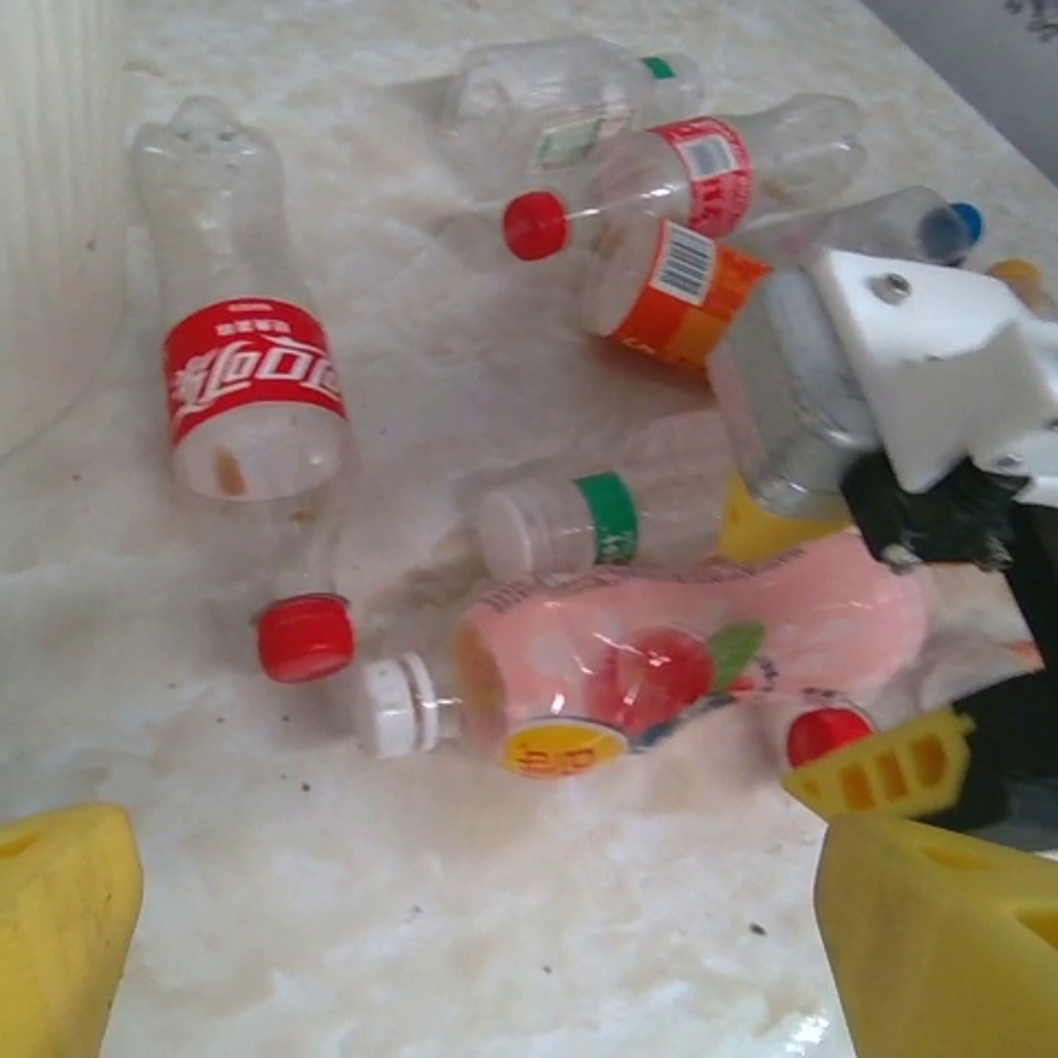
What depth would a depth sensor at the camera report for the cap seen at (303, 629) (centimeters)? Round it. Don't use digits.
twenty-seven centimetres
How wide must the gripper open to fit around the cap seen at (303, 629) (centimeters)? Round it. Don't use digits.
three centimetres
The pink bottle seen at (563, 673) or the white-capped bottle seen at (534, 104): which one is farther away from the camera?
the white-capped bottle
